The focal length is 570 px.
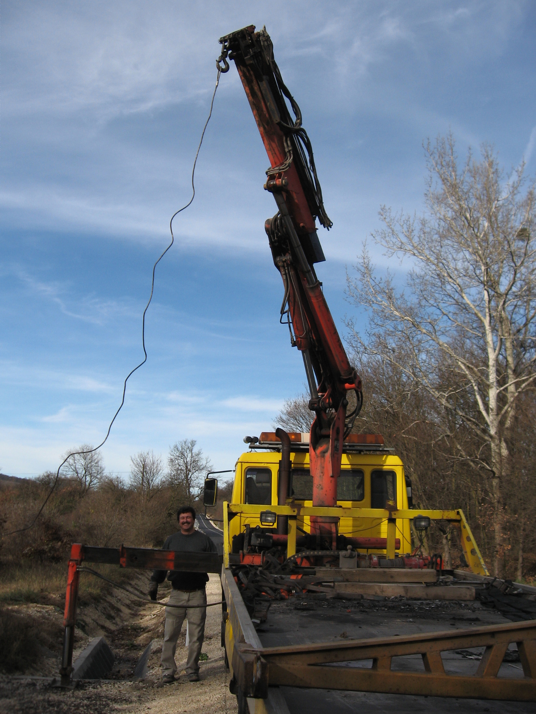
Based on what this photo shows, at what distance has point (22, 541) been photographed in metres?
15.9

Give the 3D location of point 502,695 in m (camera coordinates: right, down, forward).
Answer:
(0.93, 1.35, 2.27)

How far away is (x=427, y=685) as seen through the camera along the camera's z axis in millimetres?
2252

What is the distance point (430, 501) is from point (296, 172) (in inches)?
546

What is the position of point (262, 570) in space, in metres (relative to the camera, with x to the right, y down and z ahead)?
(-0.05, 1.98, 5.28)

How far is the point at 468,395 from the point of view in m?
18.6

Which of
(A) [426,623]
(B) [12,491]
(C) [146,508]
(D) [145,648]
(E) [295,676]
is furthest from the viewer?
(C) [146,508]

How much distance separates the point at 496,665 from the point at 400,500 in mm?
5781

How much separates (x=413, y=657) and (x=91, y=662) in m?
5.59

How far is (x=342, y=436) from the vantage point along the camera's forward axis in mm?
7371

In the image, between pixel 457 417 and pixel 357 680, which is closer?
pixel 357 680

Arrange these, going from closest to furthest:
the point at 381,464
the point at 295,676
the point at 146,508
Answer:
the point at 295,676, the point at 381,464, the point at 146,508

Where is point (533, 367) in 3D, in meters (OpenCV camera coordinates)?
(7.69, 0.30, 16.48)

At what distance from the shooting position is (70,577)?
213 inches

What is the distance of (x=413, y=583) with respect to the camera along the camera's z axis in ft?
17.6

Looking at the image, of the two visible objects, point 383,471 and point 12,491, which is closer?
point 383,471

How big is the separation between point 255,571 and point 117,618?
10.4 meters

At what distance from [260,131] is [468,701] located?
235 inches

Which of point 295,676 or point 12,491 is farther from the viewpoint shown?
point 12,491

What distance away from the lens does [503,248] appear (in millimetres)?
16828

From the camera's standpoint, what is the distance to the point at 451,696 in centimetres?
227

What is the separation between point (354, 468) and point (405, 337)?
10.8m

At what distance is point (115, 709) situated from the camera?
4.88 metres
